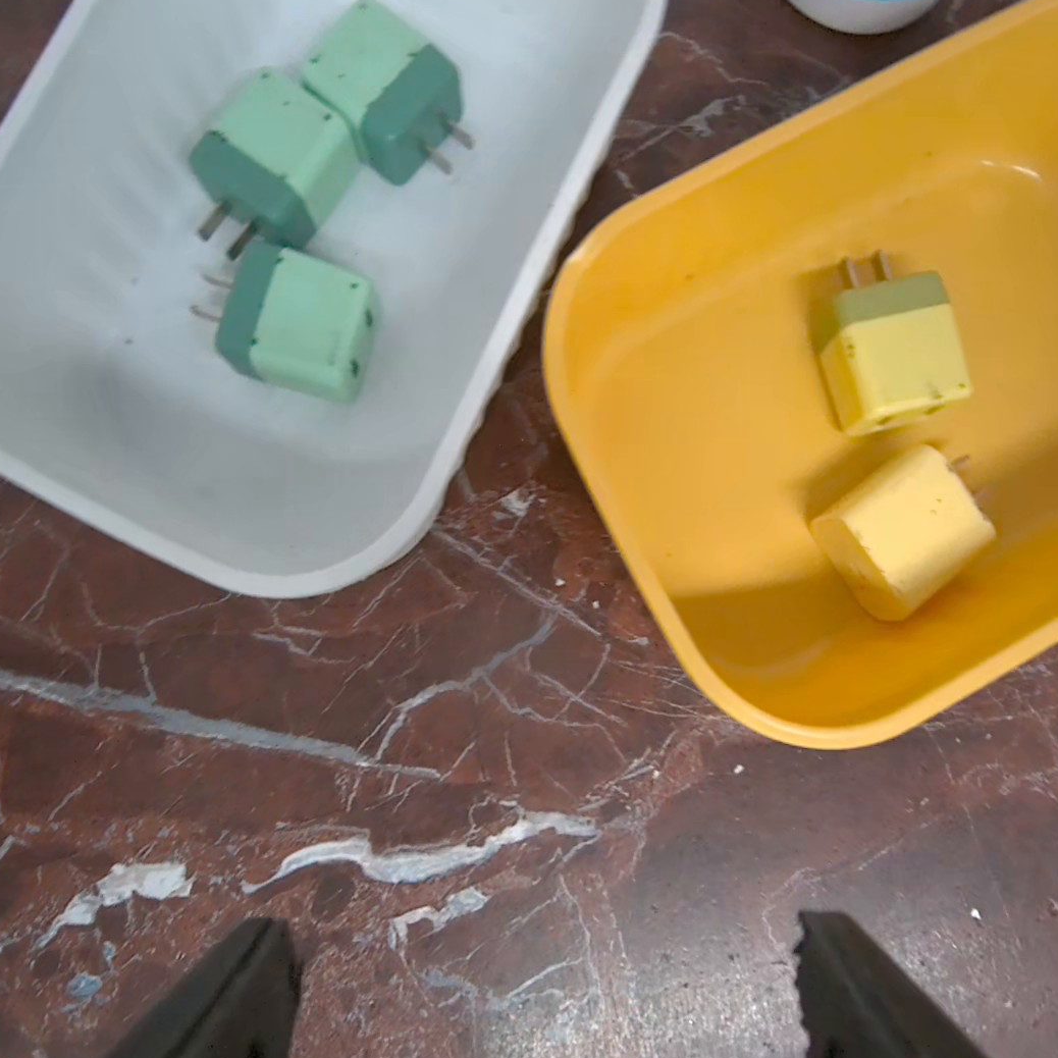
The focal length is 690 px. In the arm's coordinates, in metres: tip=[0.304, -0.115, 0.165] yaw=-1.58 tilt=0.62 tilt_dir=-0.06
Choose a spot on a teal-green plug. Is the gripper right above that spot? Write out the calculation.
Teal-green plug: at (379, 71)
Spot straight below the gripper: (528, 779)
Offset right in the picture ≈ -0.055 m
Offset up in the picture ≈ 0.237 m
Picture right, in the arm's axes = (cos(yaw), sin(yaw)) = (cos(-1.58), sin(-1.58)) = (-0.009, -1.000)
Picture up, in the arm's axes = (-sin(yaw), cos(yaw)) = (1.000, -0.009)
Move = offset right * picture right + offset up * picture up = -0.055 * (-0.009, -1.000) + 0.237 * (1.000, -0.009) = (0.237, 0.053) m
New position = tip + move = (0.304, -0.115) + (0.237, 0.053) = (0.541, -0.062) m
Distance to move = sqrt(0.237^2 + 0.053^2) = 0.243 m
Lined up (within 0.02 m)? 0.243 >= 0.02, so no
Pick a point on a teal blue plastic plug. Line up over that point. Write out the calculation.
Teal blue plastic plug: at (277, 161)
Spot straight below the gripper: (528, 779)
Offset right in the picture ≈ -0.090 m
Offset up in the picture ≈ 0.203 m
Picture right, in the arm's axes = (cos(yaw), sin(yaw)) = (cos(-1.58), sin(-1.58)) = (-0.009, -1.000)
Picture up, in the arm's axes = (-sin(yaw), cos(yaw)) = (1.000, -0.009)
Move = offset right * picture right + offset up * picture up = -0.090 * (-0.009, -1.000) + 0.203 * (1.000, -0.009) = (0.204, 0.088) m
New position = tip + move = (0.304, -0.115) + (0.204, 0.088) = (0.508, -0.027) m
Distance to move = sqrt(0.204^2 + 0.088^2) = 0.222 m
Lined up already (within 0.02 m)? 0.222 >= 0.02, so no
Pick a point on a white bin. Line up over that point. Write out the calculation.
White bin: at (277, 492)
Spot straight below the gripper: (528, 779)
Offset right in the picture ≈ -0.094 m
Offset up in the picture ≈ 0.098 m
Picture right, in the arm's axes = (cos(yaw), sin(yaw)) = (cos(-1.58), sin(-1.58)) = (-0.009, -1.000)
Picture up, in the arm's axes = (-sin(yaw), cos(yaw)) = (1.000, -0.009)
Move = offset right * picture right + offset up * picture up = -0.094 * (-0.009, -1.000) + 0.098 * (1.000, -0.009) = (0.099, 0.093) m
New position = tip + move = (0.304, -0.115) + (0.099, 0.093) = (0.403, -0.022) m
Distance to move = sqrt(0.099^2 + 0.093^2) = 0.136 m
Lined up already (within 0.02 m)? 0.136 >= 0.02, so no
